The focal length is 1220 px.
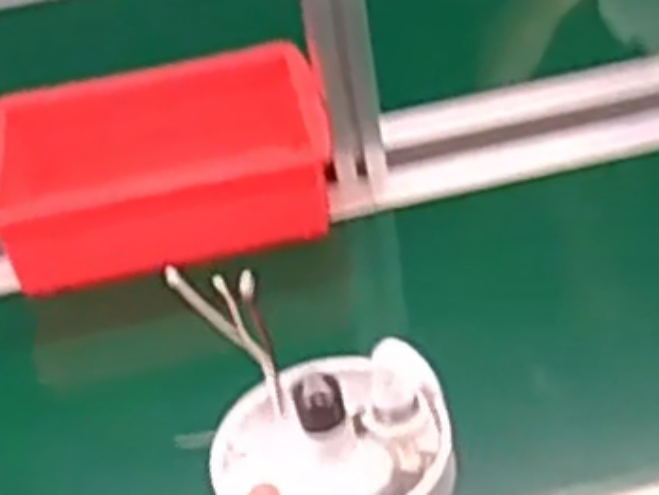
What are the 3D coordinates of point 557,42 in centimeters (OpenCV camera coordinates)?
(28.0, -25.0, 147.7)

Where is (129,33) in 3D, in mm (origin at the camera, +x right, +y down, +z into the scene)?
(-231, -248, 1435)

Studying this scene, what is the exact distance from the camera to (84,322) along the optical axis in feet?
3.062

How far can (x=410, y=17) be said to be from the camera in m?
1.534

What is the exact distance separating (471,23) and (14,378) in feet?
2.661

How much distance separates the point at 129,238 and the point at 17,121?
170 millimetres

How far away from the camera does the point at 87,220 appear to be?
85.6 cm

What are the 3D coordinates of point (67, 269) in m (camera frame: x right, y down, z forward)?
(-0.183, 0.016, 0.866)

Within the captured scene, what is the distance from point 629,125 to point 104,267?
0.425 meters

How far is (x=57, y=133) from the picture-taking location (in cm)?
97.7

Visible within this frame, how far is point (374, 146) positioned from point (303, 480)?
0.374 meters

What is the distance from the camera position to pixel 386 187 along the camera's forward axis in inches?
36.85

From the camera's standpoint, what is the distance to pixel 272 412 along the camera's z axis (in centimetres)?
64.5

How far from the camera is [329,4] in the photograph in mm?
846

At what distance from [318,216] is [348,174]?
69 mm

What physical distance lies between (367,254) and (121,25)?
61.2 centimetres

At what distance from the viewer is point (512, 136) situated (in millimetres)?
968

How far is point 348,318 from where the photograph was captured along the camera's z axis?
93.8 centimetres
